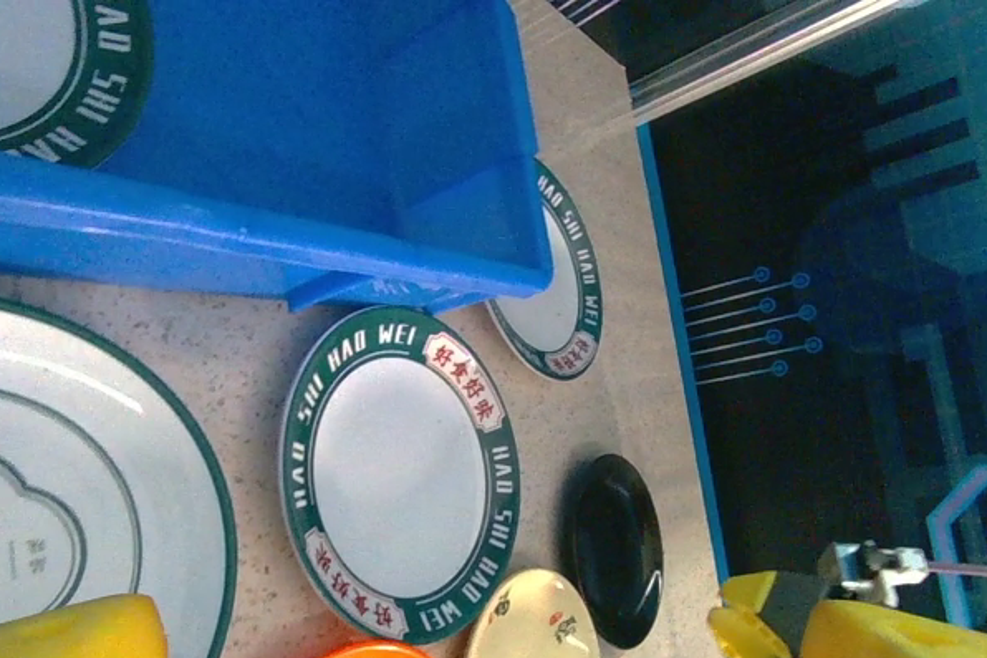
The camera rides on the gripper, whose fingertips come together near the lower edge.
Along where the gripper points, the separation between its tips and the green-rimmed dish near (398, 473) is 22.9 centimeters.
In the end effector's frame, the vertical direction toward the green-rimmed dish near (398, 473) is down.
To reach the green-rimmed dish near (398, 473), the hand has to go left.
